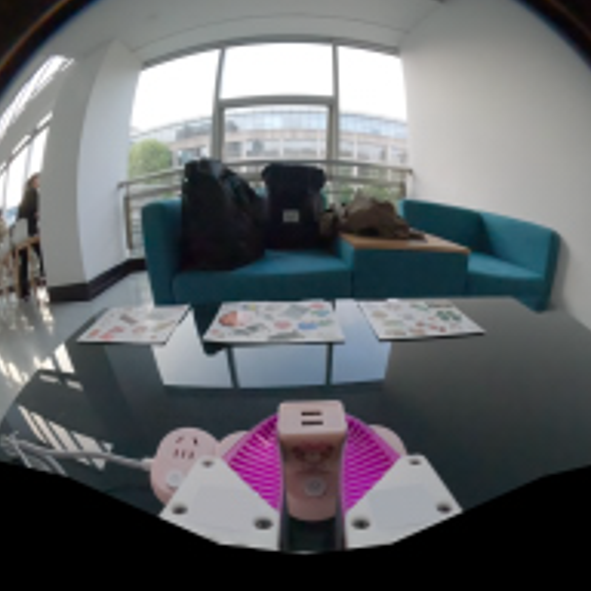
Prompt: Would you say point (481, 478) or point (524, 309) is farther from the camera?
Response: Point (524, 309).

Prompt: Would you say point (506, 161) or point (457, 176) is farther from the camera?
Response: Point (457, 176).

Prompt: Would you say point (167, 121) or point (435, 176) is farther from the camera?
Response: Point (167, 121).

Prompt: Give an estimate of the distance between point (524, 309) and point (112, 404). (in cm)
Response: 82.1 centimetres.

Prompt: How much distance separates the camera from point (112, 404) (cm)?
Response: 24.0 centimetres.

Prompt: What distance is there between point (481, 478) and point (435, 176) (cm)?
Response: 261.9 centimetres.

